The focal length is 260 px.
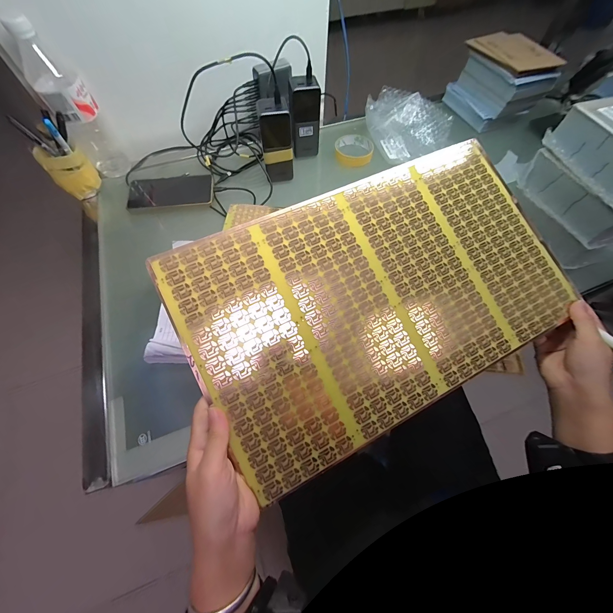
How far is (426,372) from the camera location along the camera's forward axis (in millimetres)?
307

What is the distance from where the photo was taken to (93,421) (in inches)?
13.43

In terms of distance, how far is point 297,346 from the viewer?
0.945 ft

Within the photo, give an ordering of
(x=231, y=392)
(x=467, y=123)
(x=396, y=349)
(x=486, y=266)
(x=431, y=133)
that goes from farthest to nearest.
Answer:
(x=467, y=123)
(x=431, y=133)
(x=486, y=266)
(x=396, y=349)
(x=231, y=392)

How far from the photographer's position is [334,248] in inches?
12.48

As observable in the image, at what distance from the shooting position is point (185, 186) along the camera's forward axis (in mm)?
642

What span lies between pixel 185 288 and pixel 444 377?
0.310 metres

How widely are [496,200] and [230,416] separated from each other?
0.437m

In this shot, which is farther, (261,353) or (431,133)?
(431,133)

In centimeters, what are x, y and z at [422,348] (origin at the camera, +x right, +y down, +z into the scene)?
(13.8, 5.0, 31.1)

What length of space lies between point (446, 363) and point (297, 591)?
0.870 feet

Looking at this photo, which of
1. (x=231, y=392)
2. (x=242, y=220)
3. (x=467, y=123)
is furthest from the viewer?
(x=467, y=123)

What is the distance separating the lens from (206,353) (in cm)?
27.0

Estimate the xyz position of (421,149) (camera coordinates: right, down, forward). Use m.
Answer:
(0.247, -0.338, 0.566)

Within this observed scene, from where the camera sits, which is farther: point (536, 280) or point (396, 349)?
point (536, 280)

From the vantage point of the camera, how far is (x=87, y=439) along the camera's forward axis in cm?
32.8

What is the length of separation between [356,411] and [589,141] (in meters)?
0.468

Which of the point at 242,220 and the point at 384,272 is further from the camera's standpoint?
the point at 242,220

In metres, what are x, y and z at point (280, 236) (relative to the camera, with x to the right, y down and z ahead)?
(-0.031, -0.082, 0.308)

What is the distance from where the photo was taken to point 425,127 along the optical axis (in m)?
0.565

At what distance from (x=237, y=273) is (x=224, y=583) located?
0.276 m

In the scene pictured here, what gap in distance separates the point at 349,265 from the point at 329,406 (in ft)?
0.530

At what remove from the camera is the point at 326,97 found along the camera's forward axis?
597 mm
